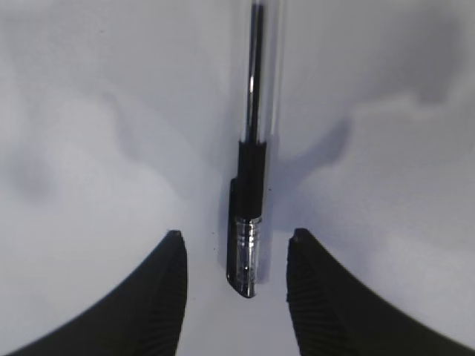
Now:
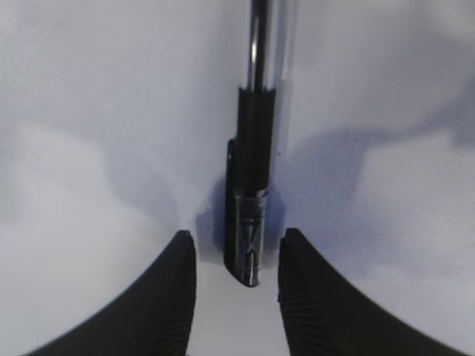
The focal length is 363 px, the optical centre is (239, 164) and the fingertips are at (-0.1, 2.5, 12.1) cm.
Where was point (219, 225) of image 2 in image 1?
[223, 247]
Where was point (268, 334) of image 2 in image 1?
[264, 340]
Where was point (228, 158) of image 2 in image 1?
[231, 192]
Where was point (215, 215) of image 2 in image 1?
[219, 239]
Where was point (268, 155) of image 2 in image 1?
[261, 190]
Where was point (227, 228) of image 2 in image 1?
[229, 249]
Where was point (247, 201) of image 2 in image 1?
[245, 226]
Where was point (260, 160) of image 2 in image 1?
[255, 194]
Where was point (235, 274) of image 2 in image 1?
[236, 286]
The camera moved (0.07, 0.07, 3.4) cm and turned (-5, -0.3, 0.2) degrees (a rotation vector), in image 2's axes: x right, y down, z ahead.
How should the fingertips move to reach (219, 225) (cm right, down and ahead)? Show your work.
Match in image 1: (223, 247)
Lens distortion: small
Without the rotation = (223, 247) rotated by (5, 0.3, -0.2) degrees = (225, 214)
Shift in y = 214 - 225 = -11 px
Pixels from centre = 214 - 164 = 50 px
Depth = (focal length · move down - pixels from centre · move ahead) / shift = (363 · 0.07 - 50 · 3.4) / (-11) = (25.41 - 170) / (-11) = -144.59 / (-11) = 13.1 cm
Right of the camera = (x - centre x) · depth / focal length = (219 - 239) · 13.1 / 363 = -0.7 cm
Down from the camera = (y - centre y) · depth / focal length = (225 - 164) · 13.1 / 363 = 2.2 cm
Offset = (right, down, depth) - fingertips = (-0.7, 2.2, 13.1) - (-0.1, 2.5, 12.1) = (-0.6, -0.3, 1.0) cm
Between the fingers? maybe
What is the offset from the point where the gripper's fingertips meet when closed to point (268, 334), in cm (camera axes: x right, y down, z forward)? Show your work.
Match in image 1: (264, 340)
Lens distortion: small
Without the rotation = (264, 340) rotated by (5, 0.3, -0.2) degrees = (265, 302)
Shift in y = 302 - 334 = -32 px
Pixels from centre = 302 - 164 = 138 px
Depth = (focal length · move down - pixels from centre · move ahead) / shift = (363 · 0.07 - 138 · 3.4) / (-32) = (25.41 - 469.2) / (-32) = -443.79 / (-32) = 13.9 cm
Right of the camera = (x - centre x) · depth / focal length = (268 - 239) · 13.9 / 363 = 1.1 cm
Down from the camera = (y - centre y) · depth / focal length = (334 - 164) · 13.9 / 363 = 6.5 cm
Offset = (right, down, depth) - fingertips = (1.1, 6.5, 13.9) - (-0.1, 2.5, 12.1) = (1.2, 4.0, 1.8) cm
Between the fingers? no
